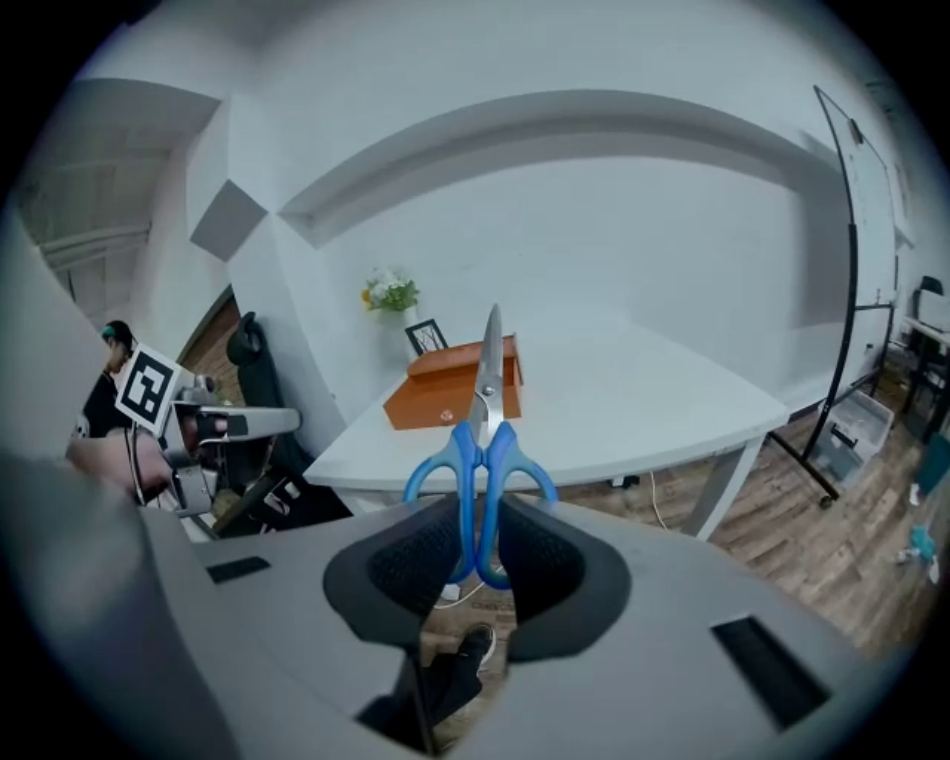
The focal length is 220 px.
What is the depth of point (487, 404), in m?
0.122
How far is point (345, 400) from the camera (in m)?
0.868
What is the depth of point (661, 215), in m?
0.552
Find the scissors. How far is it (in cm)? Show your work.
Pixel: (463, 454)
Edges: (451, 432), (551, 481)
Size in pixels = sqrt((551 - 451)**2 + (481 - 432)**2) = 111 px
True size ~ 5.8 cm
Distance = focal length * true size / size in pixels = 220 * 5.8 / 111 = 11.5 cm
